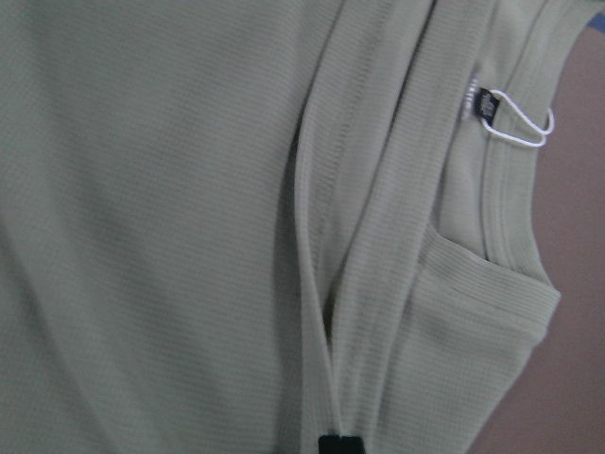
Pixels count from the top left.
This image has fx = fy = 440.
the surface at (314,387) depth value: 0.168 metres
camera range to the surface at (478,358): 0.193 metres
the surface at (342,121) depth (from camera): 0.194 metres
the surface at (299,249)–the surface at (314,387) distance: 0.054 metres
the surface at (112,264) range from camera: 0.170 metres
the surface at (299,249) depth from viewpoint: 0.181 metres
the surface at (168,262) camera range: 0.174 metres
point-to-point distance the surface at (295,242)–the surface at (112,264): 0.072 metres
